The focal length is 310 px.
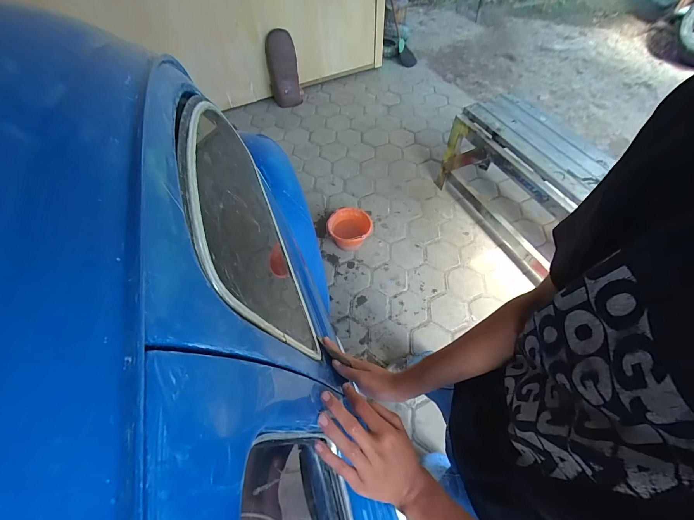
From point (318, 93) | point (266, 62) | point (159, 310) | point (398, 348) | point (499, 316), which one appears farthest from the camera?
point (318, 93)

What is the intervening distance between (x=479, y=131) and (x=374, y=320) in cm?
106.8

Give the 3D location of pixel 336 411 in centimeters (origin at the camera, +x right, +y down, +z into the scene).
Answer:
(-1.2, 17.0, 34.4)

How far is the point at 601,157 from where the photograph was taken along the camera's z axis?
4.260 feet

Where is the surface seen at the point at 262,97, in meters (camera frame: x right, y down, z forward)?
(-0.658, -1.267, 2.381)

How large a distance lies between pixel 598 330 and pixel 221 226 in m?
0.392

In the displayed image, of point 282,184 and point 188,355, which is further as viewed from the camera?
point 282,184

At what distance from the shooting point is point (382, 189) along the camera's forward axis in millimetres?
1996

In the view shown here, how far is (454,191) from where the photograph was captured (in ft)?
6.127

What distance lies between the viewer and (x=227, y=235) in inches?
14.82

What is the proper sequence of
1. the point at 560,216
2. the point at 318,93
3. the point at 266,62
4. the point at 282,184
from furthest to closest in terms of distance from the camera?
1. the point at 318,93
2. the point at 266,62
3. the point at 560,216
4. the point at 282,184

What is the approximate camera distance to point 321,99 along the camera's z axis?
8.085 feet

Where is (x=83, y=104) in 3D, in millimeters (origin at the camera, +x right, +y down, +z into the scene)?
(-230, -136, 267)

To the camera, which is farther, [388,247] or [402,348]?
[388,247]

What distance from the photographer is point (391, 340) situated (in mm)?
1492

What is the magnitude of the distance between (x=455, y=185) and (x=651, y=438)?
179.5cm

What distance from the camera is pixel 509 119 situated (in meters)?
1.499

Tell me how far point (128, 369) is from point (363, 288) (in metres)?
1.510

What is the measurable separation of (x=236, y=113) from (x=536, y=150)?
2.136 m

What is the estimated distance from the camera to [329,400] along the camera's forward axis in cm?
35.3

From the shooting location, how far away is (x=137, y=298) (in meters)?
0.183

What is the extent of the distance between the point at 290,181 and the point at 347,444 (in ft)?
3.129

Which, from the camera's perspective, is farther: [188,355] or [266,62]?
[266,62]
